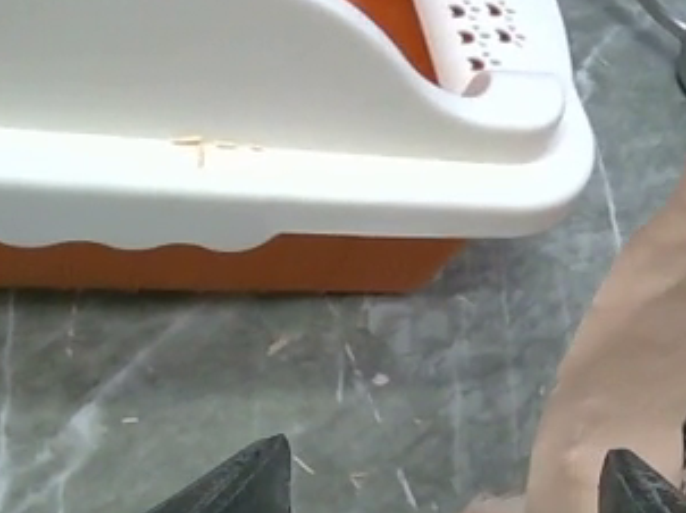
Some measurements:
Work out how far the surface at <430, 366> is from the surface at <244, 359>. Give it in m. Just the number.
0.084
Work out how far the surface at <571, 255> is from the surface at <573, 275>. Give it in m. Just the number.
0.013
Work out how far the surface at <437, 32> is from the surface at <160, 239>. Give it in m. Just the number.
0.160
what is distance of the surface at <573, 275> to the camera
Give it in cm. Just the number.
46.4
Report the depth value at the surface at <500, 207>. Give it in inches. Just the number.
12.3
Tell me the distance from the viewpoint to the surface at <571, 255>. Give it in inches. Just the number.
18.6
